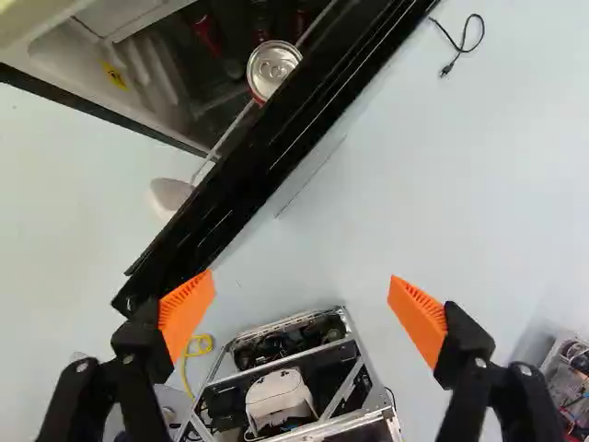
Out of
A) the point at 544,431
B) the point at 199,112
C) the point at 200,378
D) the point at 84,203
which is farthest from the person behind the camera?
the point at 200,378

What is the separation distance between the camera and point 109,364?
0.347 feet

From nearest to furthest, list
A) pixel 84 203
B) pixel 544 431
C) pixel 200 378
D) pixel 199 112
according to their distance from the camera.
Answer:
pixel 544 431, pixel 199 112, pixel 84 203, pixel 200 378

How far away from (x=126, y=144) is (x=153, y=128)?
691 millimetres

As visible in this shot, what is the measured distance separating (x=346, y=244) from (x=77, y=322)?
1212 mm

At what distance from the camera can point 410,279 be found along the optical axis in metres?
1.005

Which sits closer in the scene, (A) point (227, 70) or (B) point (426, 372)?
(A) point (227, 70)

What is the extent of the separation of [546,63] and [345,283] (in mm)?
1275

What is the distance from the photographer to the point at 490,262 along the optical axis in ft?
3.310

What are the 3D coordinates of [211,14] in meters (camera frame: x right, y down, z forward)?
(-0.167, -0.397, 0.390)

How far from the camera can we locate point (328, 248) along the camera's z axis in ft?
3.195

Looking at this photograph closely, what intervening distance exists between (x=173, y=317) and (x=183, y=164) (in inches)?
34.90

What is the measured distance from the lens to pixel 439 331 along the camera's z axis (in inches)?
4.67

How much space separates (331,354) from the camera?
2.281 ft

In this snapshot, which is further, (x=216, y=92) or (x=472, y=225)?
(x=472, y=225)

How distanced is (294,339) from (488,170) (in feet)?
3.679

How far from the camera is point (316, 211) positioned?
94.8 cm

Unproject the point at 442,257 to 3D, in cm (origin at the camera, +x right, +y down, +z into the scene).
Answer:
(63.5, 11.7, 100.0)

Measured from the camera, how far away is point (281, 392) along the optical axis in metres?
0.579

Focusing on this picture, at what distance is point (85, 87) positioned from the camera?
0.220 metres

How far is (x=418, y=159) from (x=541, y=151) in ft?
1.820

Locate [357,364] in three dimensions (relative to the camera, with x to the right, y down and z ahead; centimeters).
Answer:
(14.7, 35.6, 59.2)

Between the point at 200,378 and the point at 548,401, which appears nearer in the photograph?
the point at 548,401
